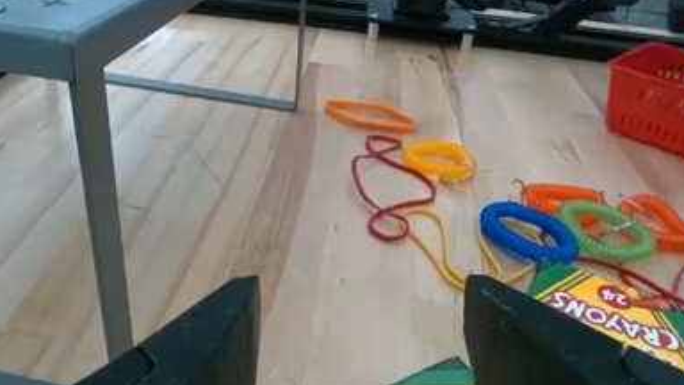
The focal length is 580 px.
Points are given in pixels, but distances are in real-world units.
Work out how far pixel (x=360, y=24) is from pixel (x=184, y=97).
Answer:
~27.6 cm
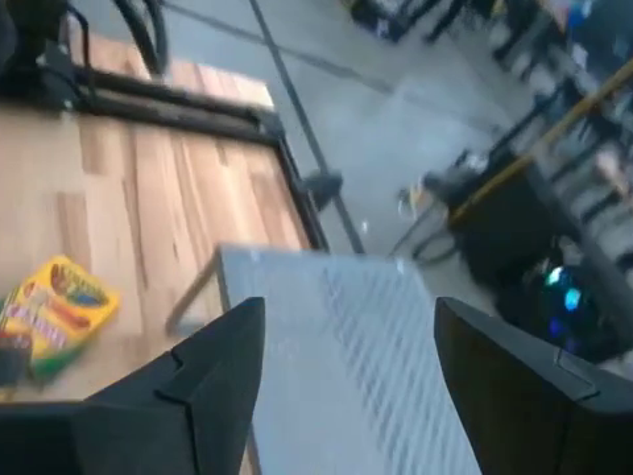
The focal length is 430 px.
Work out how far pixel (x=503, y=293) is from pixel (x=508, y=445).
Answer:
~273.4 cm
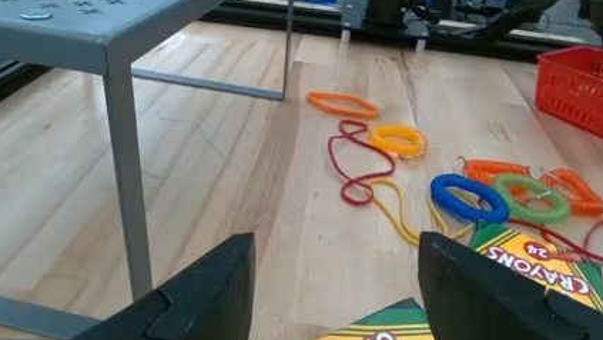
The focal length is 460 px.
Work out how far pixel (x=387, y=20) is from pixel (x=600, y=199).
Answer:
~39.7 cm
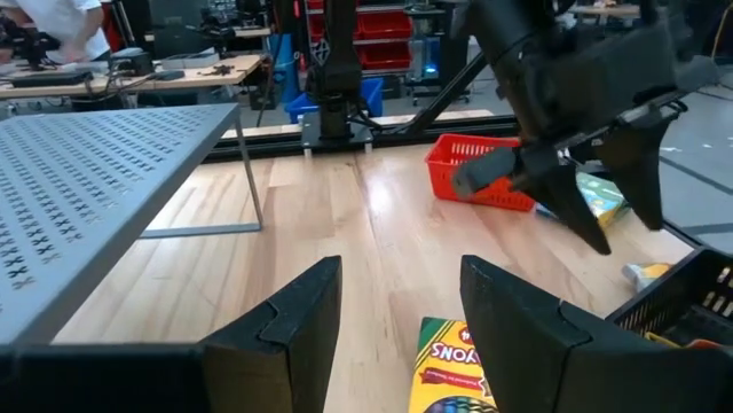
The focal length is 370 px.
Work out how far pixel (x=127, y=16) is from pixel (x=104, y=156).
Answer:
~439.5 cm
